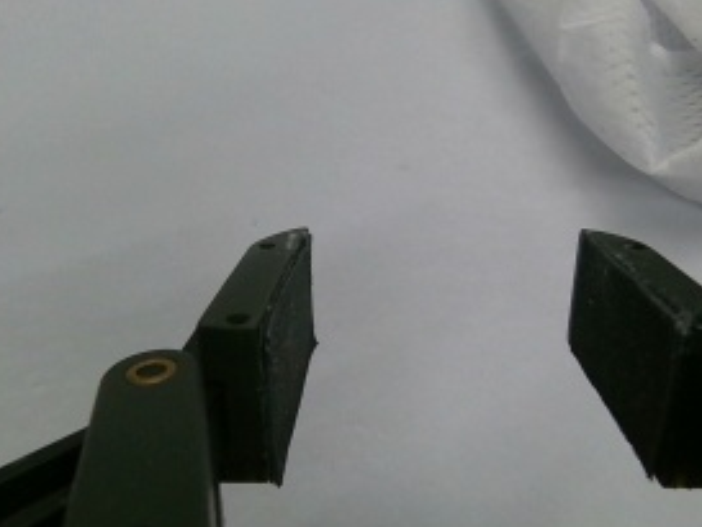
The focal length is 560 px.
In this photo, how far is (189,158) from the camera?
0.603ft

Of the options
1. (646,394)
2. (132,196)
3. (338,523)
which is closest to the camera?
(646,394)

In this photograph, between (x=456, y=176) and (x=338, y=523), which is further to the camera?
(x=456, y=176)

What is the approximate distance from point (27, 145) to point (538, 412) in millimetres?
176

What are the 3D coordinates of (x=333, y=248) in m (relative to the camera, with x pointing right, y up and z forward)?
(-0.005, 0.005, 0.180)

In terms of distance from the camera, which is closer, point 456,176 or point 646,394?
point 646,394

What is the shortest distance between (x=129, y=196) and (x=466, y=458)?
0.127 meters

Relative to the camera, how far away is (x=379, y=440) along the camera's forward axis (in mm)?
157

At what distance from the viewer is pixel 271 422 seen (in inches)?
3.10

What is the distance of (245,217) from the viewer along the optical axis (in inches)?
7.03

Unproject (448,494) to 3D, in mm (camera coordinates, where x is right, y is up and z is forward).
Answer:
(27, -65, 154)

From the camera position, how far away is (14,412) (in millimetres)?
143

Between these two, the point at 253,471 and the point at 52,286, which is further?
the point at 52,286

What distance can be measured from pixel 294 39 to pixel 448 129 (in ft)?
0.224

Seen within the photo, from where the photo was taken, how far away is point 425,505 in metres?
0.151

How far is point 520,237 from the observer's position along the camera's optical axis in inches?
7.75

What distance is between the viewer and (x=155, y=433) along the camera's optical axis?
62mm

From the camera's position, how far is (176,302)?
16.3 centimetres

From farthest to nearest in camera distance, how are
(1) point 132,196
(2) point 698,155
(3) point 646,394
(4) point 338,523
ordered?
(2) point 698,155 > (1) point 132,196 > (4) point 338,523 > (3) point 646,394

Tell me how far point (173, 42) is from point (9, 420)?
0.134 m

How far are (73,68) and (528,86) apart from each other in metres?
0.172

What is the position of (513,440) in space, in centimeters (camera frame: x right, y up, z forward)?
(4.9, -5.3, 16.4)

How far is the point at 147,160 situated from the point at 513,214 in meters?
0.125
